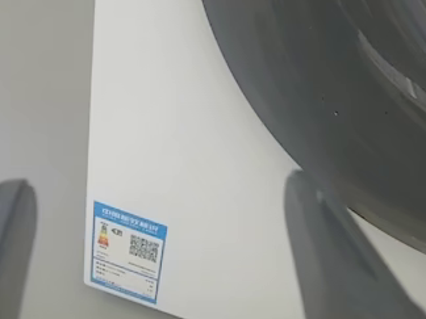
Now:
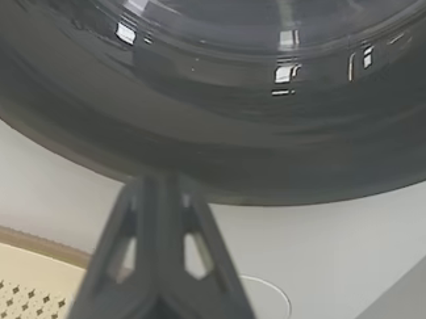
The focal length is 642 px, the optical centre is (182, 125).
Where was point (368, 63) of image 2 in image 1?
out of view
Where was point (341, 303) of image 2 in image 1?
out of view
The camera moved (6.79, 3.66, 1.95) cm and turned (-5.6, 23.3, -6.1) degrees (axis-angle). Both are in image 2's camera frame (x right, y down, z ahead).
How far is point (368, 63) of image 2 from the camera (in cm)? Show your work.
In image 1: out of view, so can't triangulate
Depth by eye ≈ 40.1 cm
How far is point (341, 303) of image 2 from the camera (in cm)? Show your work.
In image 1: out of view, so can't triangulate
Depth by eye ≈ 57.9 cm
